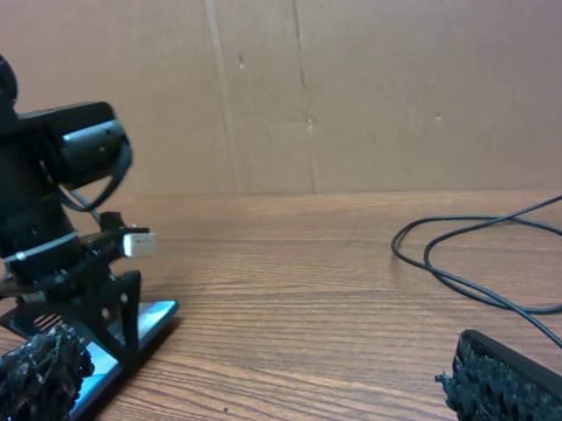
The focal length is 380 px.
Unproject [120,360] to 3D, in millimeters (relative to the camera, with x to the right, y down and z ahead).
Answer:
(-135, 126, 314)

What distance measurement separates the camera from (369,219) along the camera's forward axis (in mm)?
545

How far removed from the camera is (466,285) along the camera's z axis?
15.14 inches

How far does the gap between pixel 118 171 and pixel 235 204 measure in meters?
0.337

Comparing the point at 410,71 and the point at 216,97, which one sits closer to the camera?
the point at 410,71

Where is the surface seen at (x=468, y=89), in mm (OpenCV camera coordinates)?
(259, -168, 528)

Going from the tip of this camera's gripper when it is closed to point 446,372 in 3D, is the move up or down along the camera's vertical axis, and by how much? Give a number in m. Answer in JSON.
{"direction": "down", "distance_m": 0.092}

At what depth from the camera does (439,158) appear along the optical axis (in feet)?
1.896

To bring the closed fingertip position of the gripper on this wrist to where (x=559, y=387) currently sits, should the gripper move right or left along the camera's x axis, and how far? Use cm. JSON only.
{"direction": "right", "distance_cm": 5.1}

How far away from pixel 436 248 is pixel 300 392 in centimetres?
24.8

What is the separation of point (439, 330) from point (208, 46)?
0.530 m

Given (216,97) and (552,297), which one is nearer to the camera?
(552,297)

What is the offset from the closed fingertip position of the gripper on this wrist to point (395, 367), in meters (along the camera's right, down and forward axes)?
(0.095, 0.093, 0.215)

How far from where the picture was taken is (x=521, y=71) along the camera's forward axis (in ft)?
1.643

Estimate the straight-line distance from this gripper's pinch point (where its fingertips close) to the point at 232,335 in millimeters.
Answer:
293

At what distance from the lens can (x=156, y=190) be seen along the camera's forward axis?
768mm

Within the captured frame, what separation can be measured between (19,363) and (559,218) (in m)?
0.566

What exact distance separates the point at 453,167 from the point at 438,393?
38.4cm

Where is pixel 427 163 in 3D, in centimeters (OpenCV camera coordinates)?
(22.4, -7.3, 58.6)

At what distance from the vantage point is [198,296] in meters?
0.435

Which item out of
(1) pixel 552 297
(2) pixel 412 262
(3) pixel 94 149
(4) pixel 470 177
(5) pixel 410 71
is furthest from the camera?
(4) pixel 470 177

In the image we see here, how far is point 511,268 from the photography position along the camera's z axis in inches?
15.76

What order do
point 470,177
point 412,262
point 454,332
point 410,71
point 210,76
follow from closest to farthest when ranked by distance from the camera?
1. point 454,332
2. point 412,262
3. point 410,71
4. point 470,177
5. point 210,76

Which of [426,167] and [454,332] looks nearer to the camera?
[454,332]

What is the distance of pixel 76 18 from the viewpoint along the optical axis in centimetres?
66.3

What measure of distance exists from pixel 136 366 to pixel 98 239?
12.5cm

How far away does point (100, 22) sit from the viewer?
653mm
